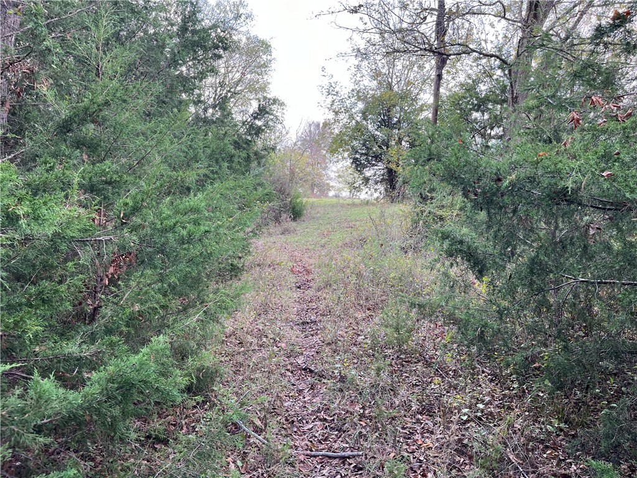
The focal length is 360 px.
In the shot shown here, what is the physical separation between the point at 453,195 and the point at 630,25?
206 centimetres

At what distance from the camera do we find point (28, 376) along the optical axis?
194 centimetres

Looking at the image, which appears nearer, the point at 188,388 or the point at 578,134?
the point at 578,134

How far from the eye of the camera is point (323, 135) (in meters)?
21.9

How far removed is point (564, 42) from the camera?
3645 mm

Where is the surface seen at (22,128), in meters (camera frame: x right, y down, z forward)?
(-3.11, -1.16, 3.80)

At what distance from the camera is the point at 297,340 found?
5.20 meters

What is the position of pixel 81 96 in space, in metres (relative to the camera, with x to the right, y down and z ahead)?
(-1.96, -1.18, 3.01)

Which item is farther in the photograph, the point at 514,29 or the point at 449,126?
the point at 514,29

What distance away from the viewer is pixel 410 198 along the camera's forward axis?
946 cm

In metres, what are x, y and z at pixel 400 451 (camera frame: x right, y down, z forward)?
(0.71, 1.86, 3.17)

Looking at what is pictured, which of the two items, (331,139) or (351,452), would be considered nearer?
(351,452)

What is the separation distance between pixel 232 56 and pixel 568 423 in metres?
15.4

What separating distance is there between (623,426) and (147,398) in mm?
3173

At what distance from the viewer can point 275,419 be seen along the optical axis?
3.64 metres

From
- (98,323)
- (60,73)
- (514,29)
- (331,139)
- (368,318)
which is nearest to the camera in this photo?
(98,323)

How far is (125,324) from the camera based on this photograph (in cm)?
283

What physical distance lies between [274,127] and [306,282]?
19.9 ft

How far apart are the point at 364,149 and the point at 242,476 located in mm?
18099

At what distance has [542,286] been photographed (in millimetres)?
3029

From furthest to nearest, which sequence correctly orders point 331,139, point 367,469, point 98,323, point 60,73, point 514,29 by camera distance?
point 331,139 > point 514,29 > point 60,73 > point 367,469 > point 98,323

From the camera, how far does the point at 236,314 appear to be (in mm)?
5836

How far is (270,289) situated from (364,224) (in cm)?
539
